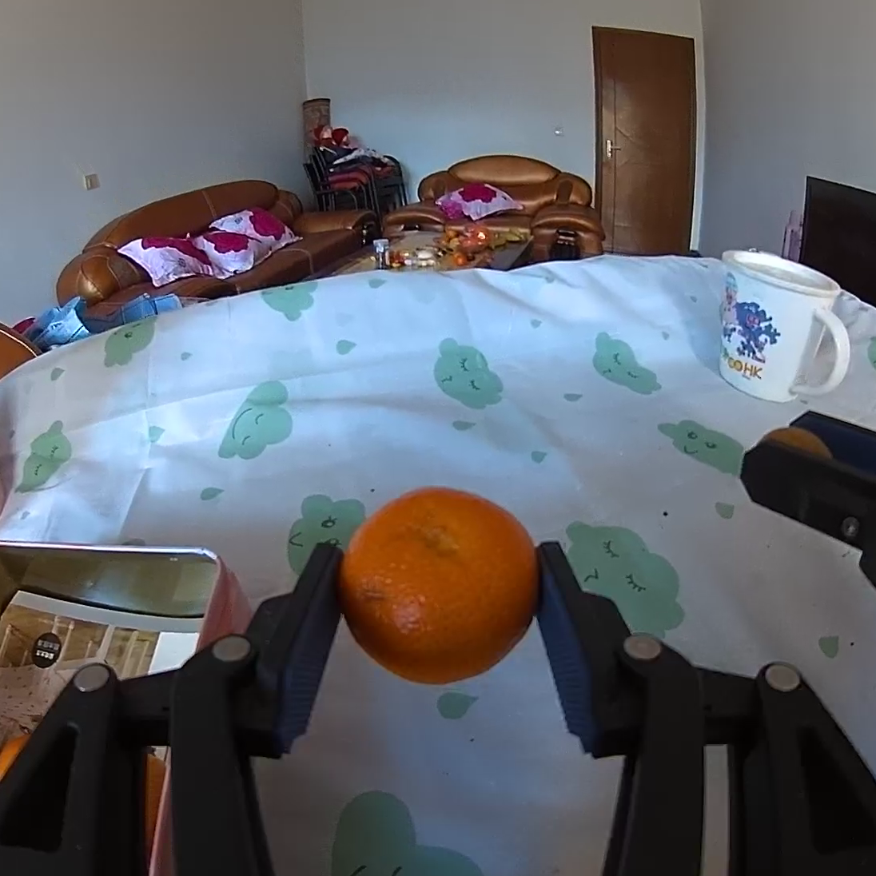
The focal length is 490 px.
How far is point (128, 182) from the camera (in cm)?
219.1
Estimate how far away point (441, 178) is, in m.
3.47
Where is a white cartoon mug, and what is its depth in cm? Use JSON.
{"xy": [777, 304], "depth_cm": 26.5}
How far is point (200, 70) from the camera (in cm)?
242.2
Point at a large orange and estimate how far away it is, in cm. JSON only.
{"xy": [439, 578], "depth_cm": 9.5}
